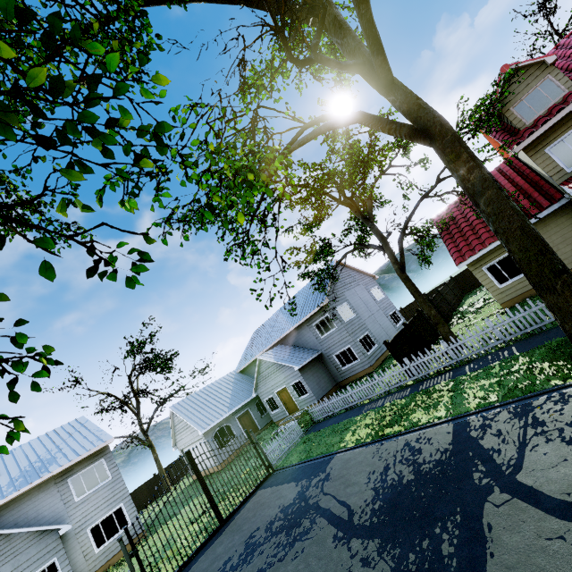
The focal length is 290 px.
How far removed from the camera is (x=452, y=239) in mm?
17016

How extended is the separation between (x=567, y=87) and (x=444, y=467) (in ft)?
51.2

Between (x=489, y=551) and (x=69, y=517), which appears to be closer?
(x=489, y=551)

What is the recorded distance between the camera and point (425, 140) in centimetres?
897

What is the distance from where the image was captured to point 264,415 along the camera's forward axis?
27.5 m

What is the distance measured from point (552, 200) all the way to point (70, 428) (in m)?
33.3

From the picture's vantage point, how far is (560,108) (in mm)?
12047

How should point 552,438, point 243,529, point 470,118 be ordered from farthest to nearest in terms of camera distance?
point 470,118, point 243,529, point 552,438

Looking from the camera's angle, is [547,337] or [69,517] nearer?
[547,337]

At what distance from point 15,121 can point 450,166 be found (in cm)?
1000

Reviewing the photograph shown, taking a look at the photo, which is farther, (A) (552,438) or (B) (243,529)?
(B) (243,529)

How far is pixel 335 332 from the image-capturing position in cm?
2297

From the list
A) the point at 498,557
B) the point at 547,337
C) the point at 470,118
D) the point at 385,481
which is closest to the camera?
the point at 498,557

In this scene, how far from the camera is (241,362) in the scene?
31672mm

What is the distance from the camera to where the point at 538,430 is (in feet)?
20.9

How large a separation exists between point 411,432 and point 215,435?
1892 centimetres

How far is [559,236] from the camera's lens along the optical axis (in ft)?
44.4

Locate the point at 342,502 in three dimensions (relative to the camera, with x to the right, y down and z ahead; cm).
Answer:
(169, 644, 849)

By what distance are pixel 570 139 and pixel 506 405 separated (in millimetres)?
11929

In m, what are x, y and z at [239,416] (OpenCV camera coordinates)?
(-4.21, 11.89, 26.16)

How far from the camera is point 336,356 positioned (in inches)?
924

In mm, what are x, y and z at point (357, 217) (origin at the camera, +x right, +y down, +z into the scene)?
(4414, -4195, 17547)

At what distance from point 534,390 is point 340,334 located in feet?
50.1
